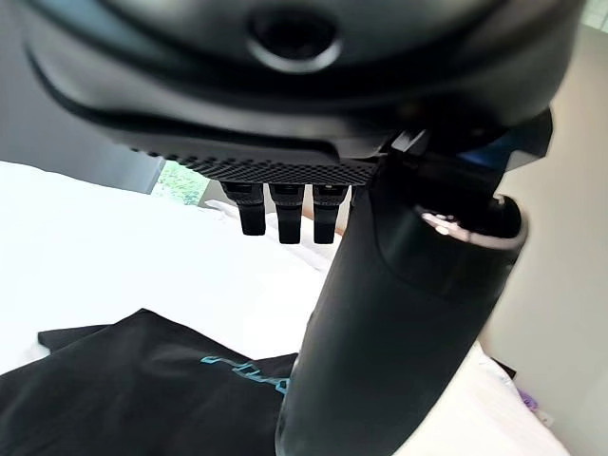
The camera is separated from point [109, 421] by 17 centimetres.
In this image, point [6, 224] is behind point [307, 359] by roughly 31 centimetres.
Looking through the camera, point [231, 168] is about 8 centimetres away.
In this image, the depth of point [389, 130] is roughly 5 centimetres.
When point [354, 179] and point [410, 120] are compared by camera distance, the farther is point [354, 179].
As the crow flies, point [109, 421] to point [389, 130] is 23 centimetres.
